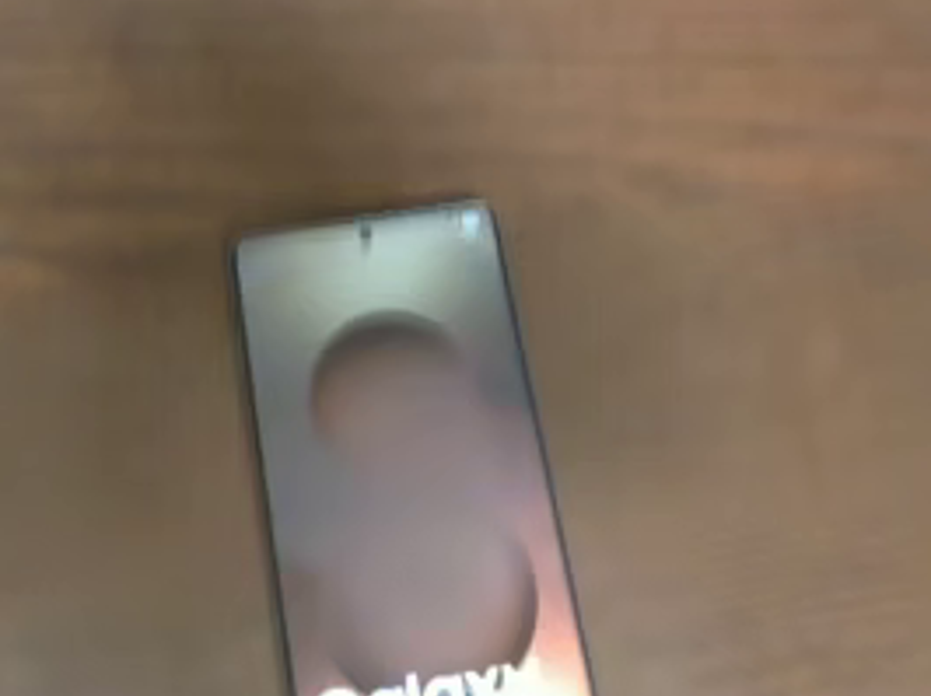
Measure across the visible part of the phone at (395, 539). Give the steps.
Real size ≈ 7.5 cm
Endpoints: (275, 559), (555, 513)
Size in pixels = √((555 − 275)² + (559 − 513)²) = 284 px
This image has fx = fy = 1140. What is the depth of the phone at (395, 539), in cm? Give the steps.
Distance = focal length × real size ÷ size in pixels = 1140 × 7.5 ÷ 284 = 30.1 cm
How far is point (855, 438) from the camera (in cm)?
33.7
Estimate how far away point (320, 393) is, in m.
0.309
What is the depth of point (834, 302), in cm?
35.1
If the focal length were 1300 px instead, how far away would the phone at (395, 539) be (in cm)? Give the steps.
Distance = focal length × real size ÷ size in pixels = 1300 × 7.5 ÷ 284 = 34.3 cm
